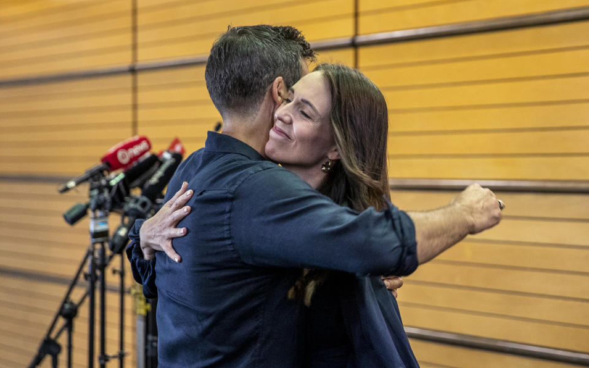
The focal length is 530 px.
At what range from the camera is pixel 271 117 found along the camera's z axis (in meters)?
1.64

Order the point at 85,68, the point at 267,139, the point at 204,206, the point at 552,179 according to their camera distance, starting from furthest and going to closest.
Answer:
1. the point at 85,68
2. the point at 552,179
3. the point at 267,139
4. the point at 204,206

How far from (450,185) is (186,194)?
230 centimetres

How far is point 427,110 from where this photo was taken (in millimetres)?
3432

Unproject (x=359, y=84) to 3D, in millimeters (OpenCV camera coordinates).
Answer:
(184, -281, 1518)

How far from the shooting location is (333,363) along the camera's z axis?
1.47 meters

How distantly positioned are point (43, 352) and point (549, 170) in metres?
3.24

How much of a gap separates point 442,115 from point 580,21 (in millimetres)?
900

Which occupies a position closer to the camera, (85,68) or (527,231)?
(527,231)

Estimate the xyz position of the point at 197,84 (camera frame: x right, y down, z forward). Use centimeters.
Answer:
(-81, -82, 444)

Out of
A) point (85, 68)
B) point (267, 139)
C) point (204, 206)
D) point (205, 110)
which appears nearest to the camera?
point (204, 206)

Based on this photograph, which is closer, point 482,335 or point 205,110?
point 482,335

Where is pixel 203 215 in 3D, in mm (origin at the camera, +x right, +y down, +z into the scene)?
(-234, 82, 1372)

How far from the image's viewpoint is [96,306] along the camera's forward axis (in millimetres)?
5062

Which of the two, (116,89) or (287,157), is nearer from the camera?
(287,157)

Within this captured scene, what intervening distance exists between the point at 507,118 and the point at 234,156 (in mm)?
2247

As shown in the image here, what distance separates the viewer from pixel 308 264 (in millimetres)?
1189

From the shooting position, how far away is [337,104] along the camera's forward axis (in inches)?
58.9

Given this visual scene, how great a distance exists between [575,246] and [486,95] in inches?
39.6

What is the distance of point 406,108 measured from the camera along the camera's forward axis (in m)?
3.51

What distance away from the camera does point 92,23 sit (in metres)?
5.08

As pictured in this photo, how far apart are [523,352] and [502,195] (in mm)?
935

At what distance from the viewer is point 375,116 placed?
59.9 inches
